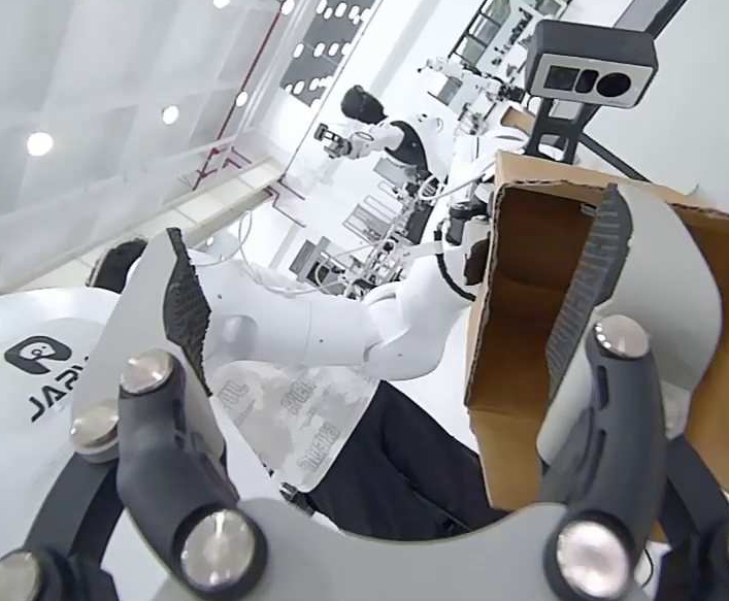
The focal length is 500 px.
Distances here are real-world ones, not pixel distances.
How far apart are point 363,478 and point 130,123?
5107 millimetres

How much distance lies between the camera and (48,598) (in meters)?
0.073

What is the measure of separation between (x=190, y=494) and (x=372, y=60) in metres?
7.157

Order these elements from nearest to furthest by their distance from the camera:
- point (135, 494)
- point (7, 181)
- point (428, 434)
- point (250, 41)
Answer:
1. point (135, 494)
2. point (428, 434)
3. point (7, 181)
4. point (250, 41)

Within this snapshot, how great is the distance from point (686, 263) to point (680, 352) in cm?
1.6

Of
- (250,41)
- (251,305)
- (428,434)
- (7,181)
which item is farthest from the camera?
(250,41)

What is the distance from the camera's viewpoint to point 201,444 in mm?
85

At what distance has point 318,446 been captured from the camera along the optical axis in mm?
1331

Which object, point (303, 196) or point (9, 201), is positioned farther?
point (303, 196)

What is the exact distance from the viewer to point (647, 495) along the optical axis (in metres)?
0.067

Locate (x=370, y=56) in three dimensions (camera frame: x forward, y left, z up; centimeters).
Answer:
(643.2, -1.4, 328.5)

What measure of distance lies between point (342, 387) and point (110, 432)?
4.154 ft

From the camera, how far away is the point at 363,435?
4.622ft

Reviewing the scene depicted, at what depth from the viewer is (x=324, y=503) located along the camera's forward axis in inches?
54.75

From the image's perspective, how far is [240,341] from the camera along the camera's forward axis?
0.601m

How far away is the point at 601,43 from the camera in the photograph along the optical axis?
242 millimetres

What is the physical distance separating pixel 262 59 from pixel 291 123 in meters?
0.931

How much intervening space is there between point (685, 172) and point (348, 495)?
3.667 feet

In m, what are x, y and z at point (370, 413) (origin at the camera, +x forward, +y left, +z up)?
(1.428, -0.011, -0.313)

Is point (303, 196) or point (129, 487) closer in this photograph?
point (129, 487)

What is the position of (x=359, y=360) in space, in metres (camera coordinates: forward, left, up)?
(0.646, 0.009, -0.077)

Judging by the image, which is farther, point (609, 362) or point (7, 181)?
point (7, 181)

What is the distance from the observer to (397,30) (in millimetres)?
6244
